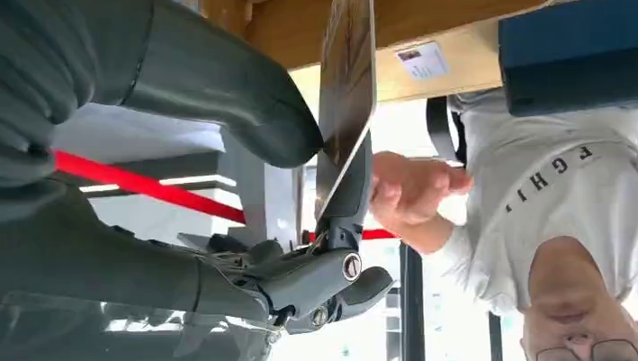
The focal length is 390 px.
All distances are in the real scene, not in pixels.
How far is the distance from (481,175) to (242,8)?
731mm

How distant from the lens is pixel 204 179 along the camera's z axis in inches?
125.15

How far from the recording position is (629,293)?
0.66m

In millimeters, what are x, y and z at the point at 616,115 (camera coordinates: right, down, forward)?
(603, -131, 772)

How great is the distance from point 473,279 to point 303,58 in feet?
2.20

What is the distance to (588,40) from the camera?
0.39 m

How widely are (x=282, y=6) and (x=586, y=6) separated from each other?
12.69 inches

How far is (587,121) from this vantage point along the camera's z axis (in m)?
0.78

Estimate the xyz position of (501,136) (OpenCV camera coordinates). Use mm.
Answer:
(402, -97, 849)

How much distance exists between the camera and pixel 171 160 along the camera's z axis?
10.852 feet

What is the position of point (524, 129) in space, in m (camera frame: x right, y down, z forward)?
(0.438, -0.110, 0.821)

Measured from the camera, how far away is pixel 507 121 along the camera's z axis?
2.753 ft

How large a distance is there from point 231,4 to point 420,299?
3012mm

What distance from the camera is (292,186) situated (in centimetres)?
147.9

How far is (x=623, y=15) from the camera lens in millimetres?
381

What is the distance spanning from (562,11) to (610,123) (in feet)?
1.64

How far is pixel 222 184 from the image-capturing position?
312.8 centimetres
